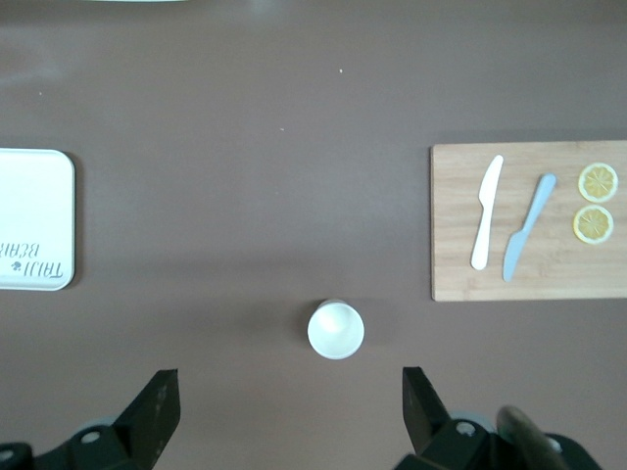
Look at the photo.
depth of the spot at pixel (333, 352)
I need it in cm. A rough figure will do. 53 cm
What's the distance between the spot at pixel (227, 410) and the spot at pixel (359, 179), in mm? 422 mm
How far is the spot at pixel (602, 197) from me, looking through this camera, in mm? 570 mm
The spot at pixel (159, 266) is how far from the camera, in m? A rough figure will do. 0.60 m
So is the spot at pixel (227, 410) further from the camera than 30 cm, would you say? yes
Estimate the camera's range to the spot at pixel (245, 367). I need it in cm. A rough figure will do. 60 cm
